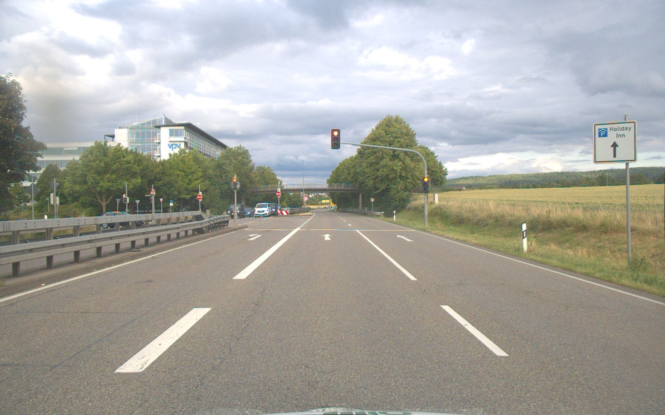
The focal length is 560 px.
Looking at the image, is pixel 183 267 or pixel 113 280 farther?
pixel 183 267

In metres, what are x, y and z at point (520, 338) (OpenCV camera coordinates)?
(2.12, 1.50, 6.50)

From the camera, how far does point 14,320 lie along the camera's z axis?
742cm

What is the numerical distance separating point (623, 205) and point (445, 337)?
28.6 meters

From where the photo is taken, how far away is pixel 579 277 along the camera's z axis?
40.0 feet

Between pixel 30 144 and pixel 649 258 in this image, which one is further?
pixel 30 144

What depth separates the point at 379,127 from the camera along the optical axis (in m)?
79.2

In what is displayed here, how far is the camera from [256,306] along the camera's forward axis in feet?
27.4

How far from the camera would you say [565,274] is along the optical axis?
41.5 ft

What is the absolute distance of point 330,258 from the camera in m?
15.9

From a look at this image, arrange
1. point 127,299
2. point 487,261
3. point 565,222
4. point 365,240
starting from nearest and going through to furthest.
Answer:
point 127,299
point 487,261
point 365,240
point 565,222

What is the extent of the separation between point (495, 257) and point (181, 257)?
917cm

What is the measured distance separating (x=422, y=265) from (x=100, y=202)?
236 feet

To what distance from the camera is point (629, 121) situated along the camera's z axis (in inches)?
555

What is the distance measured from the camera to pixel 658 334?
268 inches

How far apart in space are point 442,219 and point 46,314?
4268cm

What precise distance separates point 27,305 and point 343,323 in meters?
4.90

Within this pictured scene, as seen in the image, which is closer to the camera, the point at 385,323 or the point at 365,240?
the point at 385,323

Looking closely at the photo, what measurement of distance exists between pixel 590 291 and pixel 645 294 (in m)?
0.90

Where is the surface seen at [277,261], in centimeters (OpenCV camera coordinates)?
(-160, 146, 1492)

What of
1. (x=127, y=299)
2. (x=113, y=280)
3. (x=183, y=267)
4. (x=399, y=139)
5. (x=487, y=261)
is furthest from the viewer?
(x=399, y=139)

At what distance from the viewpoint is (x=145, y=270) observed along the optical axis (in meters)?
12.9

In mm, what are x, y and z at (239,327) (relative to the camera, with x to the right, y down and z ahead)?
(-1224, 1466, 6965)
